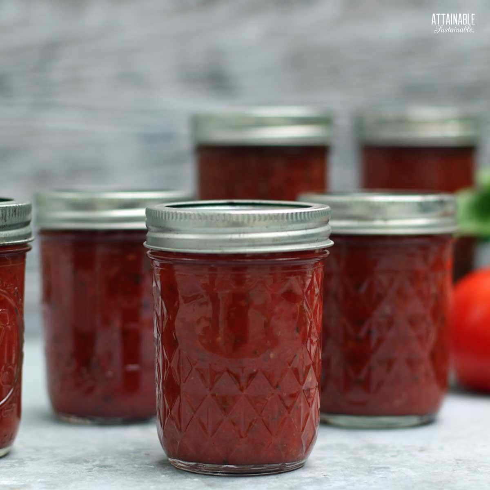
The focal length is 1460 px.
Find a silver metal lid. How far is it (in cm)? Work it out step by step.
Location: (237, 226)
Endpoints: (146, 226), (328, 226)
Apparent size = 328 - 146 = 182 px
Actual size ≈ 7.0 cm
Depth = focal length * actual size / apparent size = 1460 * 7.0 / 182 = 56.2 cm
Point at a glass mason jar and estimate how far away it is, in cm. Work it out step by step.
Location: (238, 331)
Endpoints: (238, 200), (238, 473)
Apparent size = 473 - 200 = 273 px
Actual size ≈ 10.6 cm
Depth = focal length * actual size / apparent size = 1460 * 10.6 / 273 = 56.7 cm
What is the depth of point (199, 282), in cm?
56.2
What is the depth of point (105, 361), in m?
0.656
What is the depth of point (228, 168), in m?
0.743
